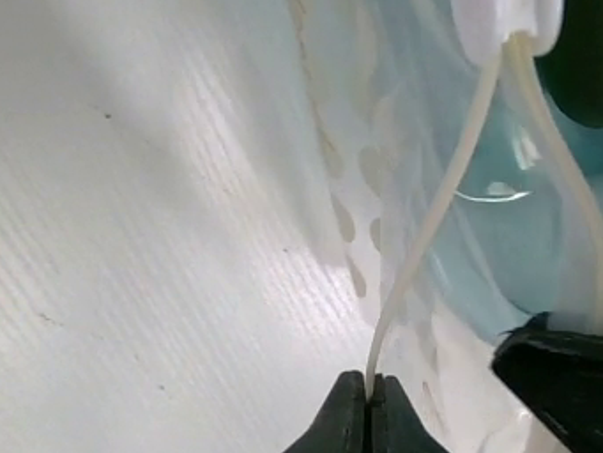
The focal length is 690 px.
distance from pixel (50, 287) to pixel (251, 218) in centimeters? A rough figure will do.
8 centimeters or so.
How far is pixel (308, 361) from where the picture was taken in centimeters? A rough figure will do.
Depth: 30 centimeters.
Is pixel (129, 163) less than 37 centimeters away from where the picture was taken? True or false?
True.
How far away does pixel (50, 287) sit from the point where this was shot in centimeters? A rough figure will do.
It's about 26 centimeters away.
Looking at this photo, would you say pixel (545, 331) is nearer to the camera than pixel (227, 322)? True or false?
True.
